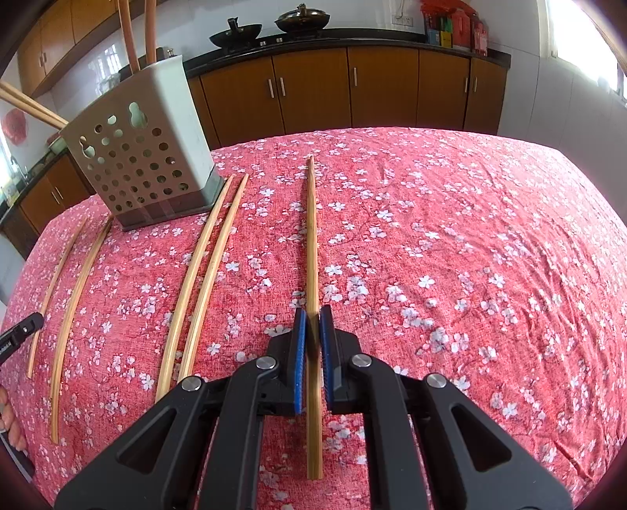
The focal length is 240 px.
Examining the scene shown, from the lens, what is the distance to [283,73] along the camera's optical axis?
3.144ft

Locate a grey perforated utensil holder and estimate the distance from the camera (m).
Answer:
(144, 156), 0.155 m

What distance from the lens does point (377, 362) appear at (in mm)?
73

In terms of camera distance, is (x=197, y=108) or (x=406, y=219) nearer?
(x=406, y=219)

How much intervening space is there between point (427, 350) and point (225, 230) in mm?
162

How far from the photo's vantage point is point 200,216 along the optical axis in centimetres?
20.7

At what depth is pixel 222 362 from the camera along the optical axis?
0.118 m

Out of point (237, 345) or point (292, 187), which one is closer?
point (237, 345)

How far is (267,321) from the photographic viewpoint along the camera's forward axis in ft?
0.437

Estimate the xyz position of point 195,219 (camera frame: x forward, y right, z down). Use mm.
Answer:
(204, -109, -32)

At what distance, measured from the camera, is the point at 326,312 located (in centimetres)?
11.0

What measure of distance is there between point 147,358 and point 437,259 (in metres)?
0.204

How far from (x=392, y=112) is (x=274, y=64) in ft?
2.335

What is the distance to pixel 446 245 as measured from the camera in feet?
0.505

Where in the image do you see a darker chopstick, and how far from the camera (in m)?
[312, 235], 0.168 m

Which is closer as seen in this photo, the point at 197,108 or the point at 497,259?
the point at 497,259

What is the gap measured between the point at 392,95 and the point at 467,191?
1.261 m

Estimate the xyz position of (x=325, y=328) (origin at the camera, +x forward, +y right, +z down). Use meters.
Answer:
(0.096, 0.005, 0.030)

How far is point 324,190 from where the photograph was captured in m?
0.208
